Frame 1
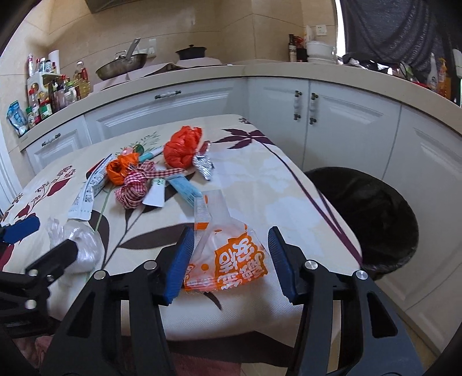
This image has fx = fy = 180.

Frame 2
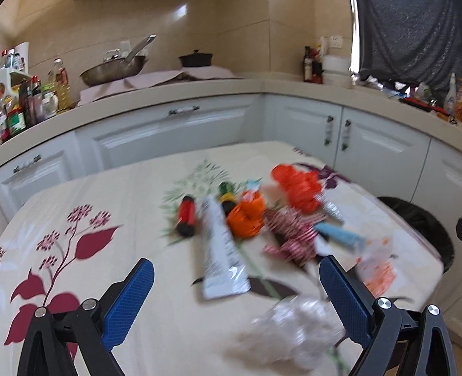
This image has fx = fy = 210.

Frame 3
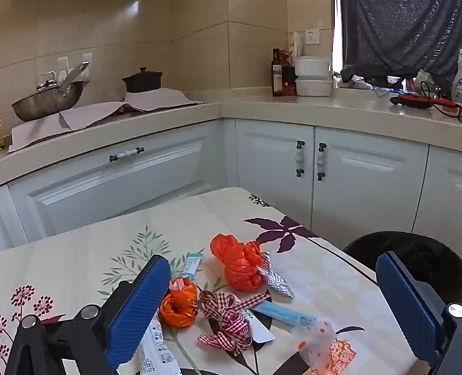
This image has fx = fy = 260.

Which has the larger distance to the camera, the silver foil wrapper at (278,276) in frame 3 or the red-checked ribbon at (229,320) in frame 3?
silver foil wrapper
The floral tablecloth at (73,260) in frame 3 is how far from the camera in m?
0.382
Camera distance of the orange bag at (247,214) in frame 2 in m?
0.237
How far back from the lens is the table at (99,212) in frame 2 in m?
0.294
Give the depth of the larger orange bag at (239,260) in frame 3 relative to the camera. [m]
0.306
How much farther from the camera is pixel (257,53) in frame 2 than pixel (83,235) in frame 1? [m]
0.833
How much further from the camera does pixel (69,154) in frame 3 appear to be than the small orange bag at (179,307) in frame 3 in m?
0.341
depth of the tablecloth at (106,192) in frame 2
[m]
0.352
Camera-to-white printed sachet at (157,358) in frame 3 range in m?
0.204
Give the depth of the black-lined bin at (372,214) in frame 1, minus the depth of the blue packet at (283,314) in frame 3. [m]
0.064
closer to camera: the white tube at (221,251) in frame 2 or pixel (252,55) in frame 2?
white tube at (221,251) in frame 2
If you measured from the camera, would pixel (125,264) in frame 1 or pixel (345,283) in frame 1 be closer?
pixel (345,283) in frame 1
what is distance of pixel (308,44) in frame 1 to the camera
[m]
0.719
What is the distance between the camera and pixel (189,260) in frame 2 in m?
0.211
